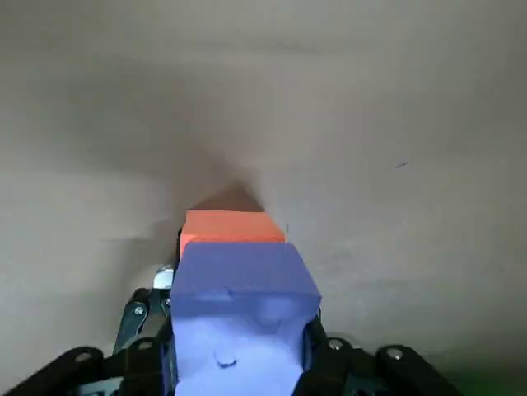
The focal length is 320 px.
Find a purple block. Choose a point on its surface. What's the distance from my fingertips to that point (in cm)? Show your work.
Where the fingertips would meet: pixel (247, 311), depth ≈ 15.6 cm
Purple block: pixel (245, 297), depth ≈ 12.3 cm
Forward = object depth - fingertip depth = 12.3 - 15.6 = -3.3 cm
Right of the fingertips ≈ 0.1 cm
Down from the fingertips ≈ -1.7 cm
Distance = √(forward² + right² + down²) = √((-3.3)² + 0.1² + (-1.7)²) = 3.7 cm
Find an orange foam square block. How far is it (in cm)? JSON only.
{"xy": [206, 226], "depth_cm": 19.6}
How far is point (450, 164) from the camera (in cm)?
26.2
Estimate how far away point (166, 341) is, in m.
0.115
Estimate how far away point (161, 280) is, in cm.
21.7
